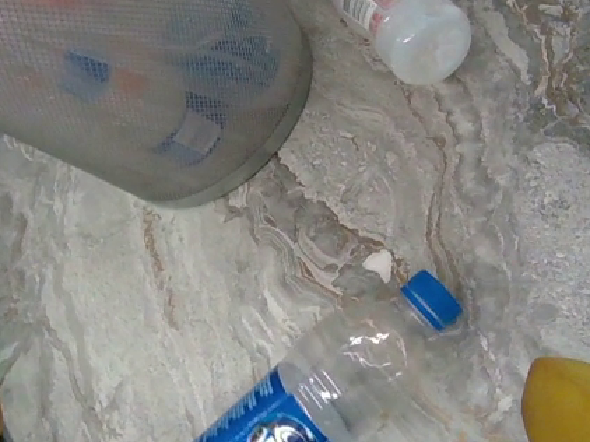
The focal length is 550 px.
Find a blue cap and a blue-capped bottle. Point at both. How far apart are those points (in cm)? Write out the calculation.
Blue cap: pixel (429, 297), depth ≈ 28.0 cm
Blue-capped bottle: pixel (327, 397), depth ≈ 28.6 cm
Difference in the image plane ≈ 7.5 cm
Depth difference = 28.6 - 28.0 = 0.6 cm
Straight-line distance = √(difference in the image plane² + depth difference²) = √(7.5² + 0.6²) = 7.5 cm
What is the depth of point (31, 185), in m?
0.605
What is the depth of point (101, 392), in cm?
42.5
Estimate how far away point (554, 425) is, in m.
0.085
